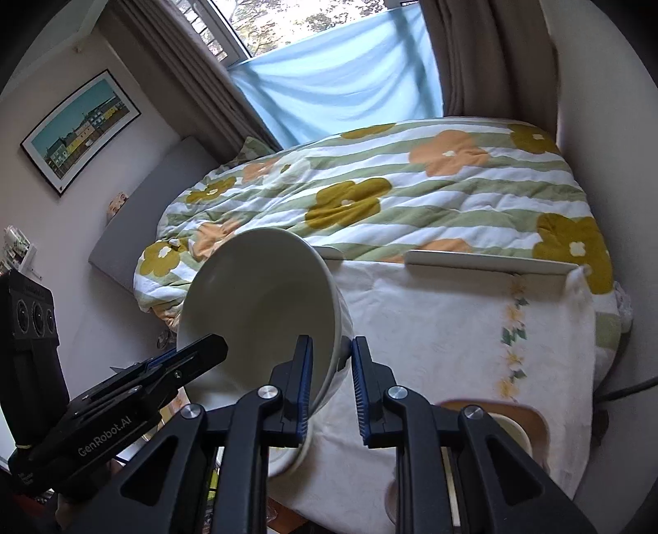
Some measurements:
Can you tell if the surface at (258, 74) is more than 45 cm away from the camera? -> yes
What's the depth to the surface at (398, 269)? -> approx. 35.1 cm
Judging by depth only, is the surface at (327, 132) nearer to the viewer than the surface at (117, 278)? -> no
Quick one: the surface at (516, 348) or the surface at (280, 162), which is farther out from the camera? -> the surface at (280, 162)
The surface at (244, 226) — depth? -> approx. 95.7 cm
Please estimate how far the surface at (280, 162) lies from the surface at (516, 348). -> approx. 116.6 cm
